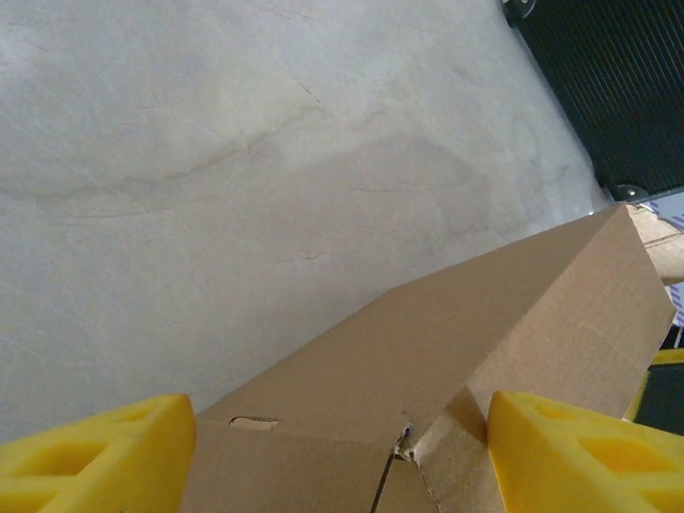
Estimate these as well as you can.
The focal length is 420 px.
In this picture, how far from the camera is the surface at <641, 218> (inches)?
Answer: Its depth is about 7 inches.
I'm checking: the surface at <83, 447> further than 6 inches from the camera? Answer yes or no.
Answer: no
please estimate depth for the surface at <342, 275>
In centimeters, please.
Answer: 26 centimeters or so.
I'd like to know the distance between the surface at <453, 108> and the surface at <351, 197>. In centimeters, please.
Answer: Approximately 16 centimeters.
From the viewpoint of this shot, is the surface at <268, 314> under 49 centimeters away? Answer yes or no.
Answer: yes
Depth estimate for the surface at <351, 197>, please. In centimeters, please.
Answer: 28 centimeters, roughly.
